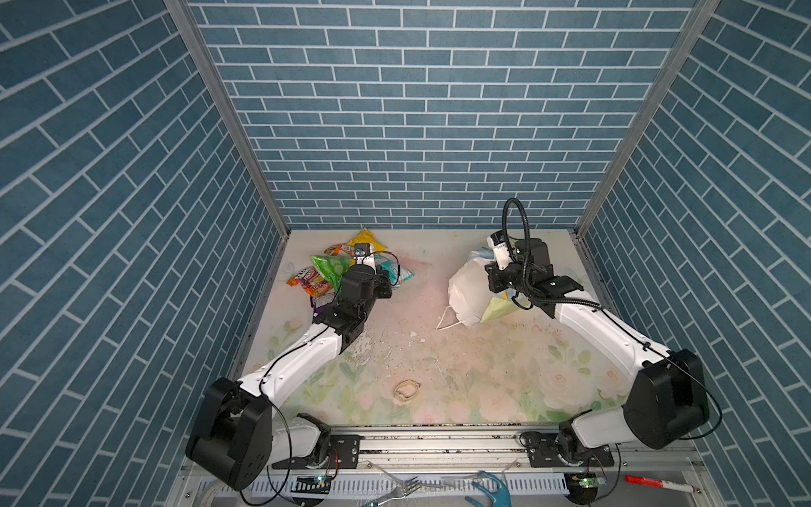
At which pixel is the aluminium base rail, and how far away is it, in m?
(387, 448), 0.768 m
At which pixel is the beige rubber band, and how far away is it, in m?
(396, 394), 0.826 m
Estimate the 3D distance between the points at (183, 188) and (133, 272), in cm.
24.1
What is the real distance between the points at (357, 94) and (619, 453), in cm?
112.0
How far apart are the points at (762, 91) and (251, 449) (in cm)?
108.7
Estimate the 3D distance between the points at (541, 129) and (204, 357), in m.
1.16
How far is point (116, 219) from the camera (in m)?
0.58
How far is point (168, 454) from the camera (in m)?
0.69
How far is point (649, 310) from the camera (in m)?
0.91
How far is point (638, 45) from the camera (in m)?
0.80
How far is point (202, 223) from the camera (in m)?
0.81
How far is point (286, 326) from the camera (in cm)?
97.8
